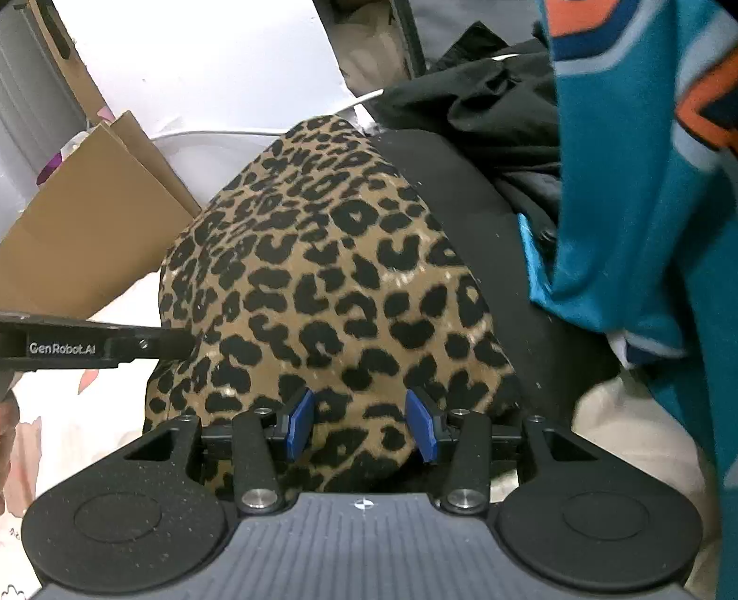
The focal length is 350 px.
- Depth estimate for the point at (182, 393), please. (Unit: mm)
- 169 mm
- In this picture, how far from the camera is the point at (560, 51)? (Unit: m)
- 0.093 m
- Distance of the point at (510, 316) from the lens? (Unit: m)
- 0.173 m
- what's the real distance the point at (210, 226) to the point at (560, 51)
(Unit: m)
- 0.246 m
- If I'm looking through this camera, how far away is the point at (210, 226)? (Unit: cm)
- 24.0 cm
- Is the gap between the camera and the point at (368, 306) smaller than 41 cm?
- yep
